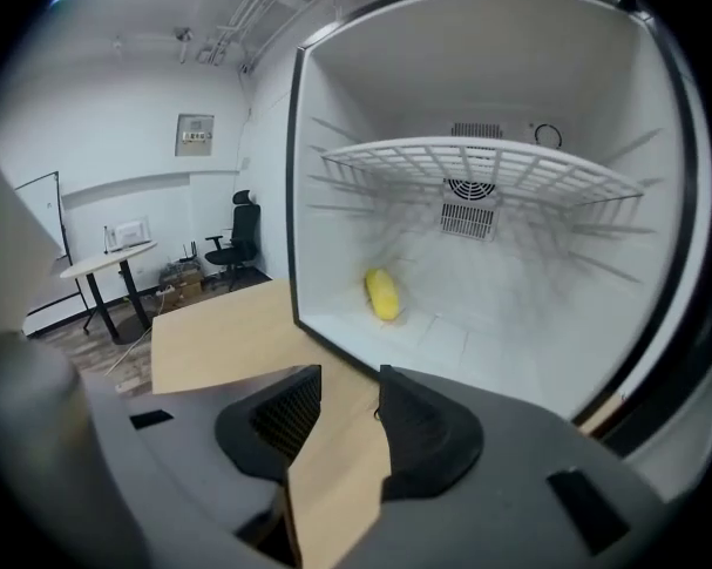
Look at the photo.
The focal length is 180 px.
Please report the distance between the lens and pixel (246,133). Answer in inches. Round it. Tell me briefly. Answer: Seen from the camera, pixel (246,133) lies at a depth of 66 in.
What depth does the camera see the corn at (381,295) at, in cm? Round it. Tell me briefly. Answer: The camera is separated from the corn at (381,295) by 30 cm.
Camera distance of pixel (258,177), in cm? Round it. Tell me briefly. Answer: From where the picture was taken, pixel (258,177) is about 170 cm away.
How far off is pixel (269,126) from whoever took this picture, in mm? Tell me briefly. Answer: Pixel (269,126) sits 1363 mm from the camera.
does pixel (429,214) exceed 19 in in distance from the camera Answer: nope
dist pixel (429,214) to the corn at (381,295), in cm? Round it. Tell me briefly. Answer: The distance from pixel (429,214) to the corn at (381,295) is 17 cm.
